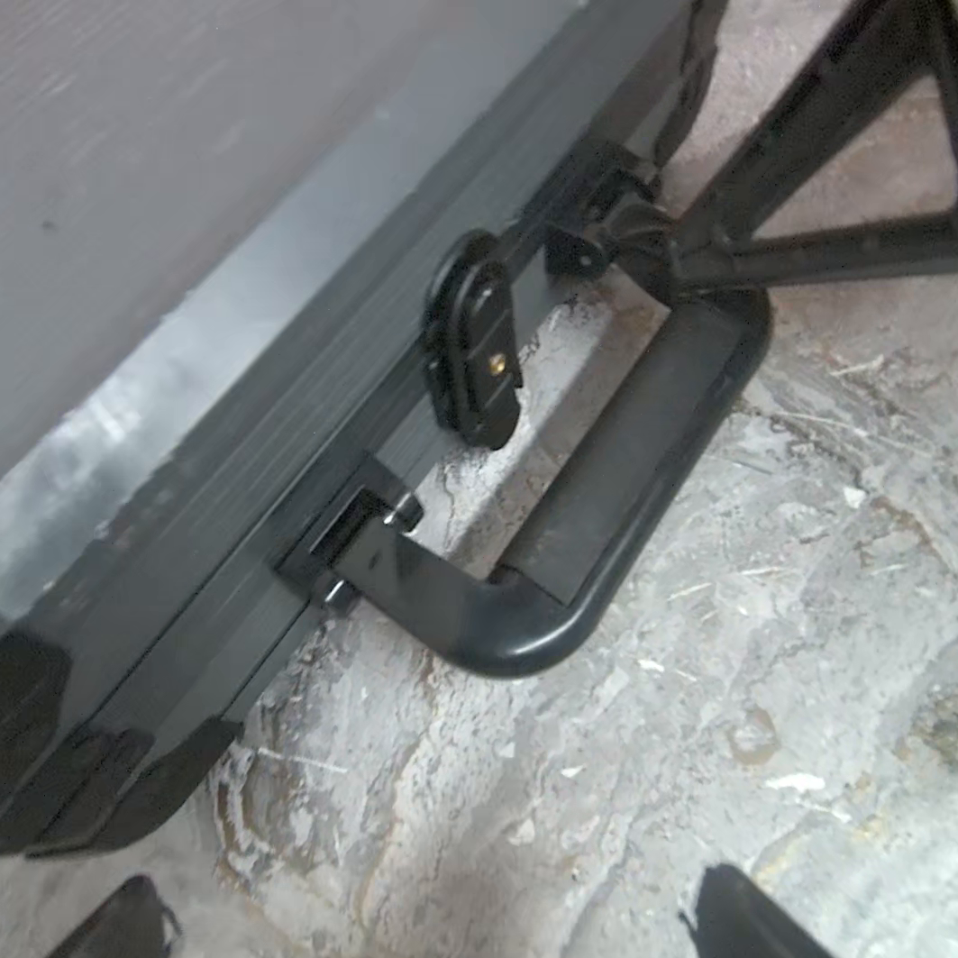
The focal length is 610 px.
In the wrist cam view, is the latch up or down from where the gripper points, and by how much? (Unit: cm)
up by 5.9

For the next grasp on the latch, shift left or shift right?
right

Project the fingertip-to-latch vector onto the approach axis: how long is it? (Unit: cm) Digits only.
9.8

